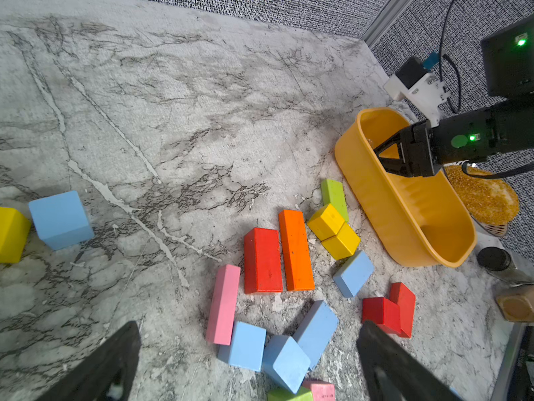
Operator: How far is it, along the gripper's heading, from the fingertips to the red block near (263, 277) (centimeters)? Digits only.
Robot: 9.5
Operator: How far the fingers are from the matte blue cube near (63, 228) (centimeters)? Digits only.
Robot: 14.9
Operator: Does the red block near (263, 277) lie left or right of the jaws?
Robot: right
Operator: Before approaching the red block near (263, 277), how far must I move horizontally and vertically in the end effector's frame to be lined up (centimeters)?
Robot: 1.7 to the right; 6.4 down
